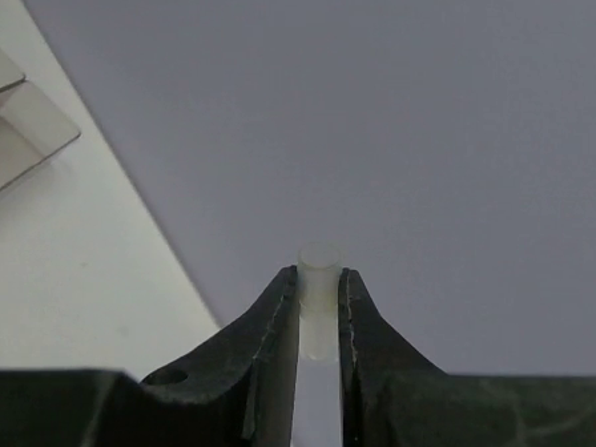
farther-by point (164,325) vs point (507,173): 82 mm
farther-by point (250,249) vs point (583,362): 142 mm
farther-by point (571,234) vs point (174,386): 449 mm
